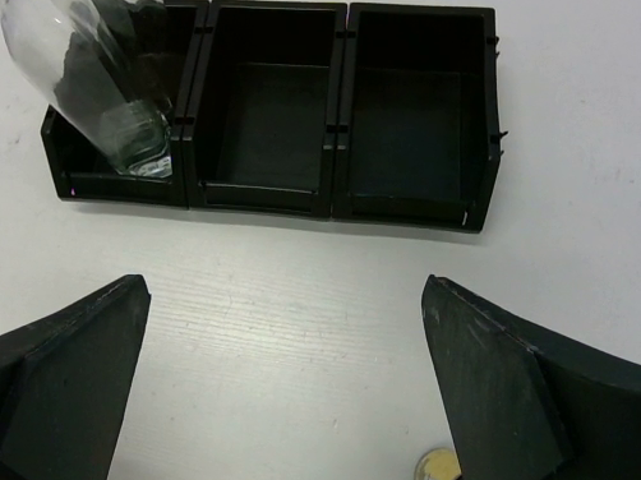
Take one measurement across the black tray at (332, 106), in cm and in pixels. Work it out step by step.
Actual size ≈ 17.9 cm
Edge pixels: (266, 211), (283, 3)
Apparent size = √((283 − 266)² + (211 − 3)²) = 209 px
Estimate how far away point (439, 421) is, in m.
0.378
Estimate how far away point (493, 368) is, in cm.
9.6
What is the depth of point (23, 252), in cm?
46.0
